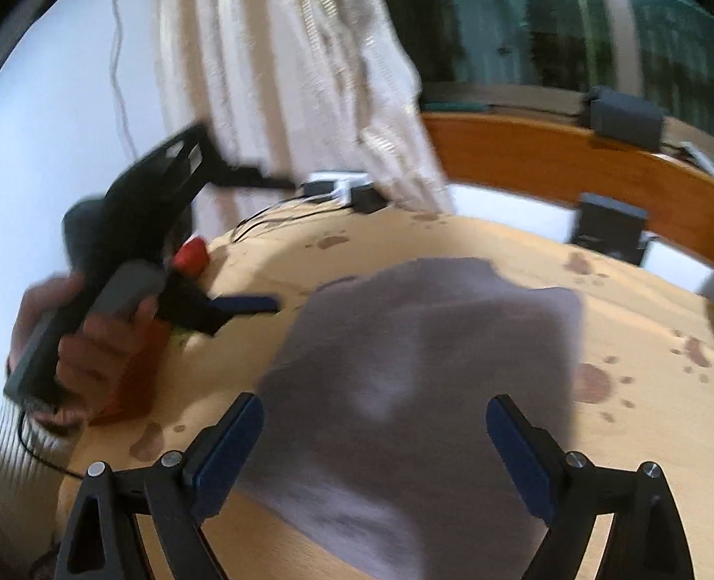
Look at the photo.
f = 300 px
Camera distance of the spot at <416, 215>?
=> Roughly 47.0 centimetres.
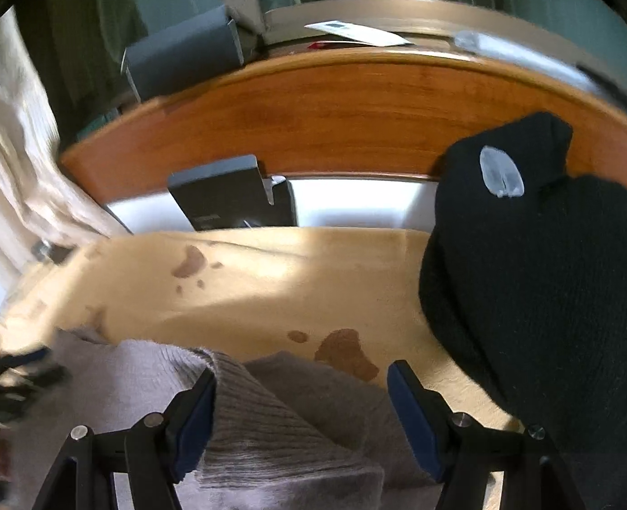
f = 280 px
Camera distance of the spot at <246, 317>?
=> Roughly 20.8 centimetres.
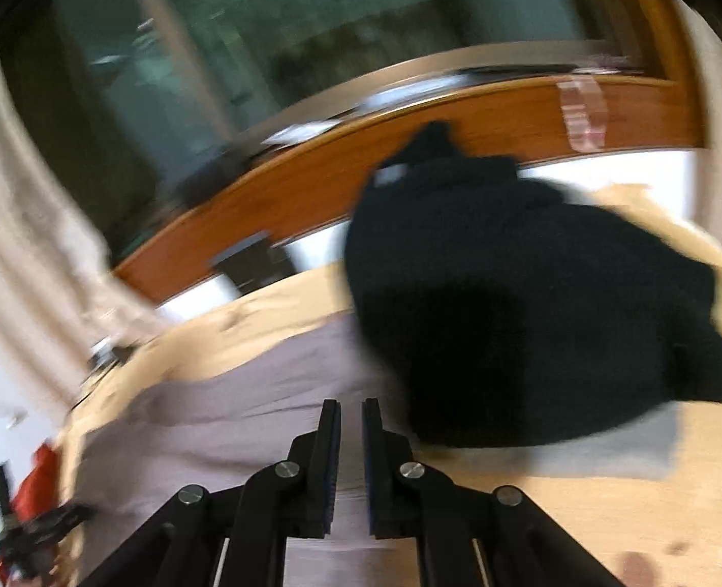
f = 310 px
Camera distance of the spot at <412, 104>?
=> Roughly 32.2 centimetres.
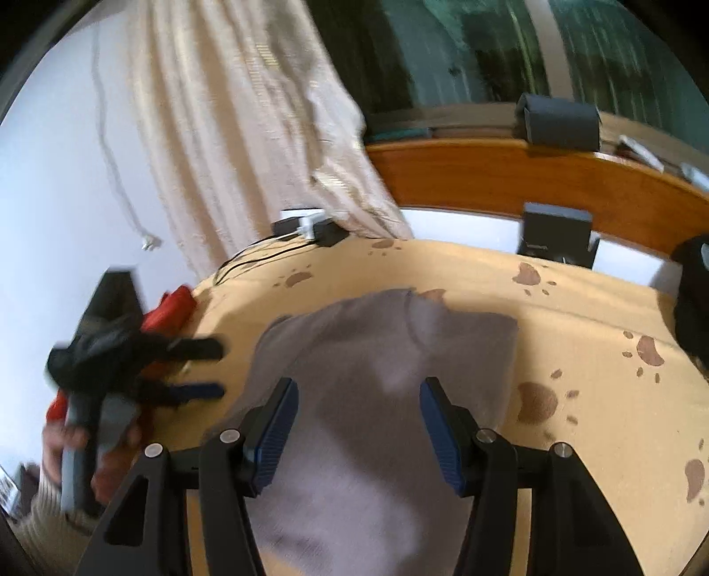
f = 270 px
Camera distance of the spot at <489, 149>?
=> Roughly 29.2 centimetres.
